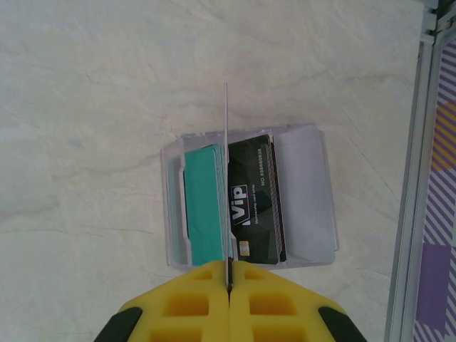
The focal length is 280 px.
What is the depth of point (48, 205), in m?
0.23
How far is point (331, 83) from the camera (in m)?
0.29
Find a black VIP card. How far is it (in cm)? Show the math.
Pixel: (252, 189)
Opposite edges: (247, 139), (260, 262)
Span in pixels = √((260 - 247)² + (262 - 139)²) = 124 px
Actual span ≈ 8.9 cm
Depth = focal length × actual span / span in pixels = 280 × 8.9 / 124 = 20.1 cm
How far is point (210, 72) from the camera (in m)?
0.27
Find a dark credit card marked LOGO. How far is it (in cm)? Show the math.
Pixel: (239, 195)
Opposite edges: (237, 186), (241, 223)
Span in pixels = √((241 - 237)² + (223 - 186)²) = 37 px
Actual span ≈ 2.8 cm
Depth = focal length × actual span / span in pixels = 280 × 2.8 / 37 = 21.2 cm
